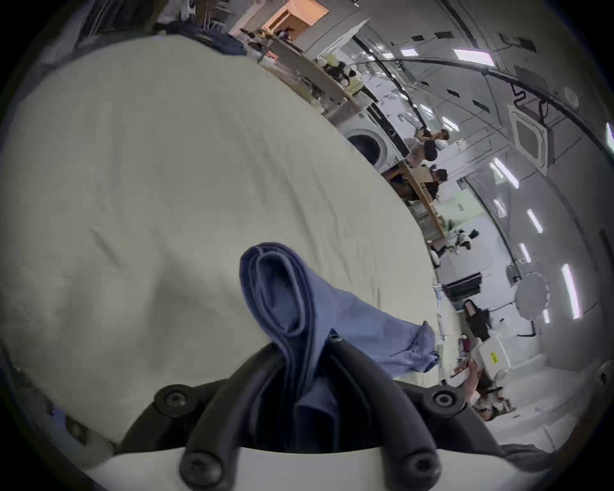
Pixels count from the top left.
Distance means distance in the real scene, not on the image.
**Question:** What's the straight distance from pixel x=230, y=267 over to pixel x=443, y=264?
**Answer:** Approximately 555 centimetres

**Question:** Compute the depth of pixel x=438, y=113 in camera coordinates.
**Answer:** Approximately 537 centimetres

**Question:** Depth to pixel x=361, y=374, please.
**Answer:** Approximately 6 centimetres

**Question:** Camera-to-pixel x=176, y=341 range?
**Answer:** Approximately 11 centimetres

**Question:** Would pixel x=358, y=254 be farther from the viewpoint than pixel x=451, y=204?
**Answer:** Nope

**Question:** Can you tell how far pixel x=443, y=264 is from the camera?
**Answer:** Approximately 413 centimetres

